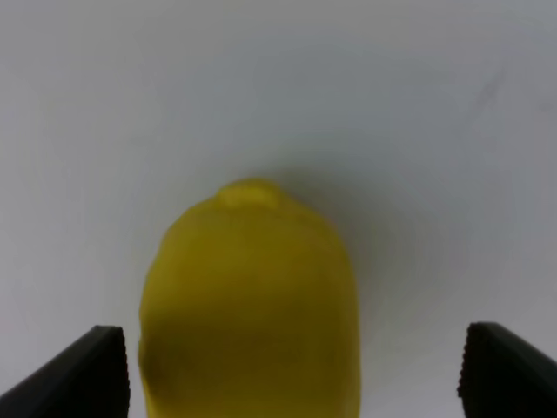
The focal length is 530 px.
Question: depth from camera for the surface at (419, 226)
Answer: roughly 17.4 centimeters

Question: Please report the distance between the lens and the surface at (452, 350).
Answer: roughly 18.1 centimeters

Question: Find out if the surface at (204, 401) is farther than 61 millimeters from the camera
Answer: yep

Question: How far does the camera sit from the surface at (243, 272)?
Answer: roughly 11.8 centimeters

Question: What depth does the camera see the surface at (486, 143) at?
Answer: roughly 16.8 centimeters

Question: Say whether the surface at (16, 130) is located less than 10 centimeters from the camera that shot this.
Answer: nope

